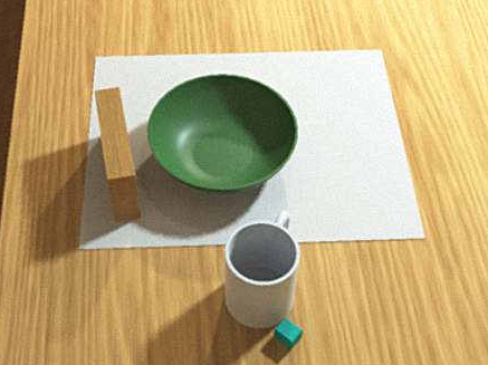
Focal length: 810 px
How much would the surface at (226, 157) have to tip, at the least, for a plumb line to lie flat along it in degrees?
90
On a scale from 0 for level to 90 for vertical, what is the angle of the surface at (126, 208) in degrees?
90
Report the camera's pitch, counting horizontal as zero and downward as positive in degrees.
54
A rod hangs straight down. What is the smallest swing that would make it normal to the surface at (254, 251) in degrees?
90
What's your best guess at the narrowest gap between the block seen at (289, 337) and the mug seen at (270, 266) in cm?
0.5
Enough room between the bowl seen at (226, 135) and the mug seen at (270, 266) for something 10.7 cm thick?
No
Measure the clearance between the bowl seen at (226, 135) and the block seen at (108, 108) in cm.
2.2
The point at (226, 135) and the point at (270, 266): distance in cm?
19.2
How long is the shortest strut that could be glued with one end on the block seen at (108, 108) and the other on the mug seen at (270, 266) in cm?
12.8
